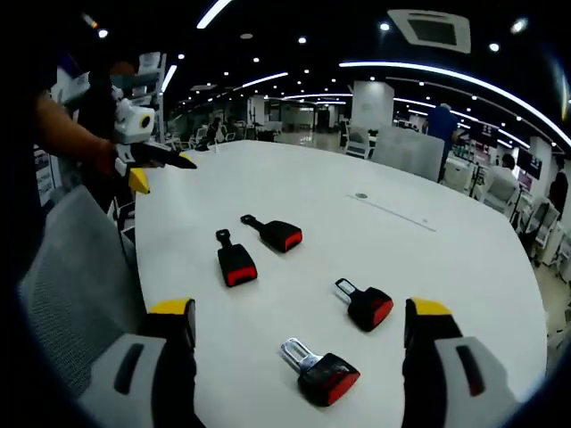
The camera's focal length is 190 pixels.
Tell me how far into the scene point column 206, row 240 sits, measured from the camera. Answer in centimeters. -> 34.8 cm
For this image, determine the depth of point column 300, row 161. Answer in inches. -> 37.0 in
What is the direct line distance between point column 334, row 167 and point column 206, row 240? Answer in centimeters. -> 71.1 cm
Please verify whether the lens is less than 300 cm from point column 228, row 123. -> nope
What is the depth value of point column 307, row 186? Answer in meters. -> 0.618 m
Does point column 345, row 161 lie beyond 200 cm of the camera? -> nope
